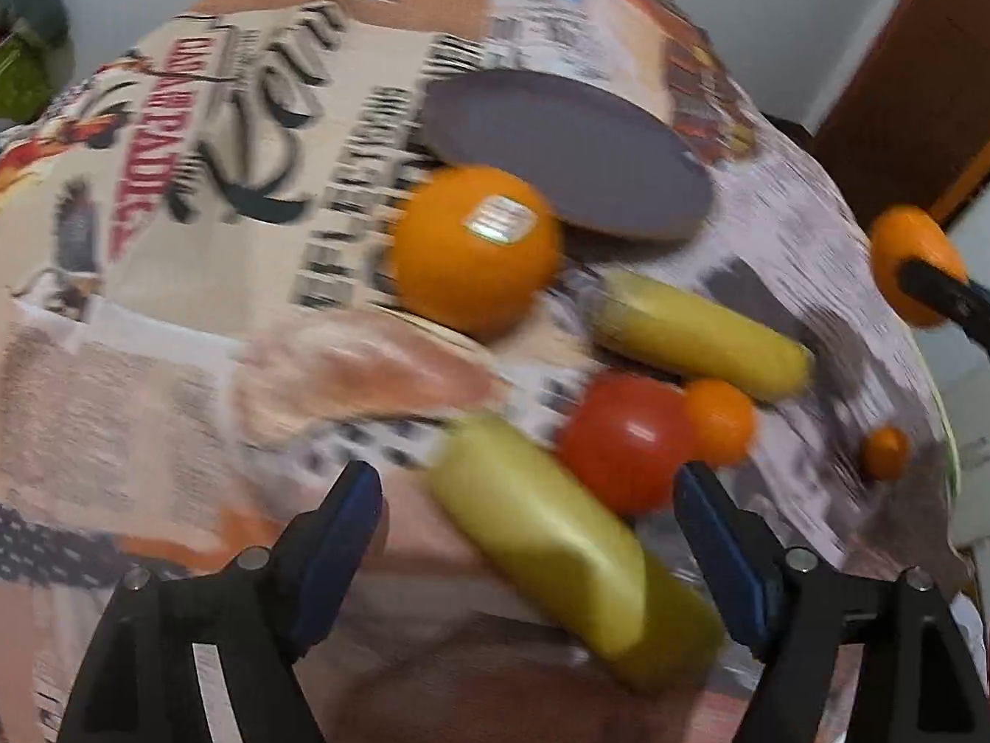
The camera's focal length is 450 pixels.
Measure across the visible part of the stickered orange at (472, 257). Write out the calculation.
True size ~ 6.2 cm
Endpoints: (445, 325), (508, 173)
Size in pixels = sqrt((508 - 445)**2 + (325 - 173)**2) = 165 px
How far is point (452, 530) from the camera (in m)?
0.138
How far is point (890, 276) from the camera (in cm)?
16.0
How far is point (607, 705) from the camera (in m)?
0.109
